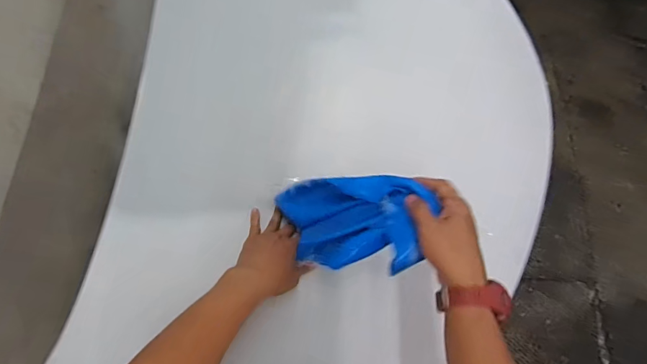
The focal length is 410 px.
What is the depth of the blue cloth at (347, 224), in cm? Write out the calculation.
Opposite edges: (275, 200), (440, 214)
Real span ~ 23.6 cm
Span in pixels = sqrt((440 - 275)**2 + (214 - 200)**2) = 166 px
Depth = focal length * real span / span in pixels = 410 * 23.6 / 166 = 58.3 cm
